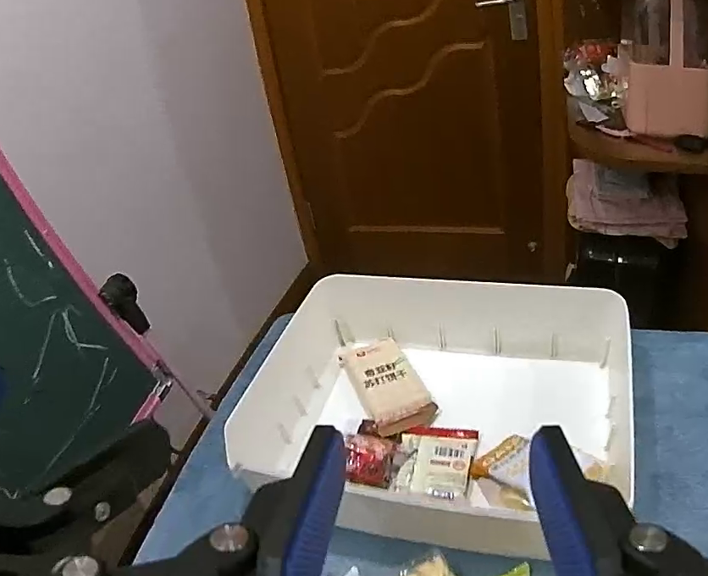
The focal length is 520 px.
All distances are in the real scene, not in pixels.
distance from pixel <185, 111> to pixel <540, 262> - 1.19 meters.
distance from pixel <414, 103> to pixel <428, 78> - 0.09 meters.
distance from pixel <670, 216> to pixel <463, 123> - 0.67 meters.
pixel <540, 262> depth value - 1.63 meters.
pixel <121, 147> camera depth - 1.07 meters.
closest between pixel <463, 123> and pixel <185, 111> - Pixel <185, 111>.
